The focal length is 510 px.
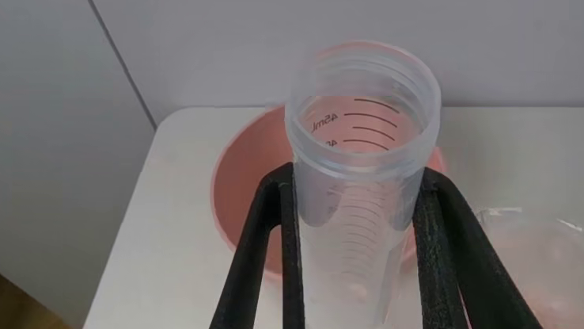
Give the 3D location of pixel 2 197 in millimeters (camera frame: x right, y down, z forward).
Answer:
(-366, 42, 656)

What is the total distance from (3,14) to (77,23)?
2.31 inches

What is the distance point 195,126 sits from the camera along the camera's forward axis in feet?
1.559

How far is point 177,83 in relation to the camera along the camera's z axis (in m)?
0.462

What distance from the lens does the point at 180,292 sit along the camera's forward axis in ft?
1.232

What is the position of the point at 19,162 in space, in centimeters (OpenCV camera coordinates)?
(-30.8, -0.1, 58.8)

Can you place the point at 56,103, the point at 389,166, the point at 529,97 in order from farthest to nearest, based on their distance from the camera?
the point at 56,103 > the point at 529,97 > the point at 389,166

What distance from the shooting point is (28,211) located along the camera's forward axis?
681 millimetres

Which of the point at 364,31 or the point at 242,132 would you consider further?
the point at 364,31

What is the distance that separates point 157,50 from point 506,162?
0.298 meters

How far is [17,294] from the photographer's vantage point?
51.58 inches

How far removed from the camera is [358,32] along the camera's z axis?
39.7 centimetres

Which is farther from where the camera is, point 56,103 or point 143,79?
point 56,103

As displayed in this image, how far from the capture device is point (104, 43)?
1.420 ft

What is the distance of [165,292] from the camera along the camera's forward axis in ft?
1.237

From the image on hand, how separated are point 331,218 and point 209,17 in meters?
0.321

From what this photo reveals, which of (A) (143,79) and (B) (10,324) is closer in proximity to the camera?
(A) (143,79)

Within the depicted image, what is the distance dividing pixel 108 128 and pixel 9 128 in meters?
0.108

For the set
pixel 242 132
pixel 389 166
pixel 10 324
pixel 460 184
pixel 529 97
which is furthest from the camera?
pixel 10 324

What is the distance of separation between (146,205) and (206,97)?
4.45 inches

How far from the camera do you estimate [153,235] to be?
410 mm

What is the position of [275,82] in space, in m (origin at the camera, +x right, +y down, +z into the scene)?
(-0.013, -0.070, 0.449)

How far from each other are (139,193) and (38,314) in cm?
102.3
